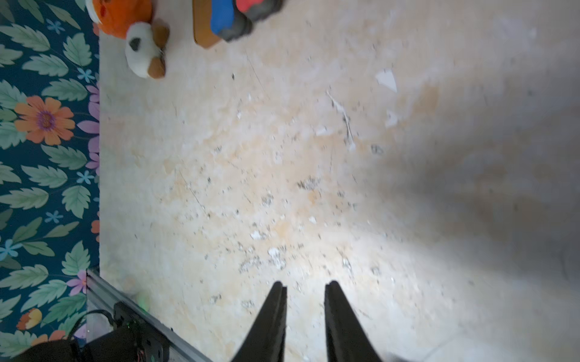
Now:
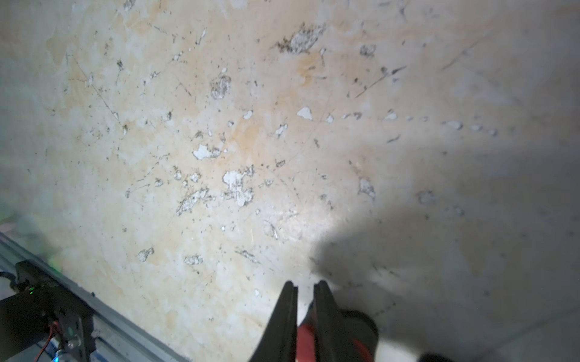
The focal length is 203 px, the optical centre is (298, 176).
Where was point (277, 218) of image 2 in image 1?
[300, 278]
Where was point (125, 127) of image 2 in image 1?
[208, 215]
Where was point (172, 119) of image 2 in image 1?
[238, 214]
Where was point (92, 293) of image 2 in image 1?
[171, 328]
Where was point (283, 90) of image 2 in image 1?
[301, 206]
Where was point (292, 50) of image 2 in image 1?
[305, 187]
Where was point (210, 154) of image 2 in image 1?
[261, 236]
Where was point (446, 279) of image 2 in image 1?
[392, 318]
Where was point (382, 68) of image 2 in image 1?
[348, 202]
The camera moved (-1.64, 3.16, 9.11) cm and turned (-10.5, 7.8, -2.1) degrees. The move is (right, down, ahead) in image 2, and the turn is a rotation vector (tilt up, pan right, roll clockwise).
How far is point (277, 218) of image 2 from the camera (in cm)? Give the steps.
Same point in image 1: (300, 278)
Lens distortion: small, but non-square pixels can throw off triangulation
Depth by eye ≈ 11.4 cm
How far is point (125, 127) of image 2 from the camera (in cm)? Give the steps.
Same point in image 1: (208, 215)
Lens distortion: small
Without the rotation = (208, 215) rotated by (10.5, -7.8, 2.1) degrees = (174, 175)
Shift in x = 174 − 125 = 49 px
Pixels from centre = 174 − 298 = -124 px
Depth = (focal length × move right − pixels from centre × move ahead) ÷ shift = (203 × (-1.64) − (-124) × 9.11) ÷ 49 = (-332.92 − (-1129.64)) ÷ 49 = 796.72 ÷ 49 = 16.3 cm
